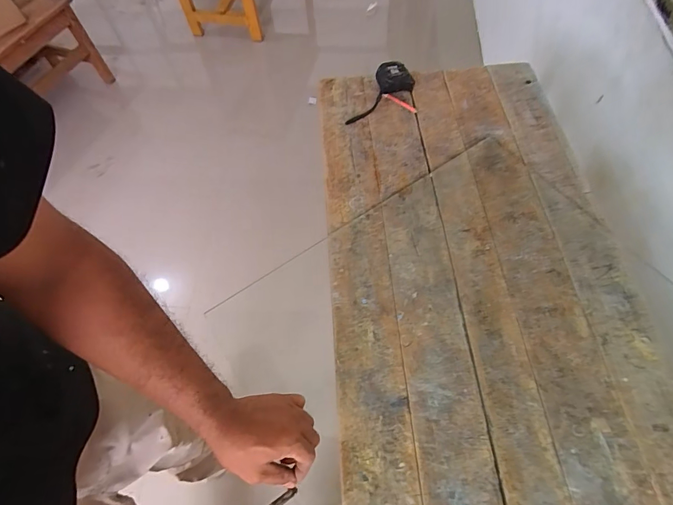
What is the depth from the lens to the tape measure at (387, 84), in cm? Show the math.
Edges: (344, 123), (414, 86)
Actual size across the line of sight: about 16.1 cm
Size in the image = sqrt((414 - 344)^2 + (123 - 86)^2) = 79 px
Focal length: about 370 px
Distance from the camera = focal length * actual size / size in the image = 370 * 16.1 / 79 = 75.4 cm
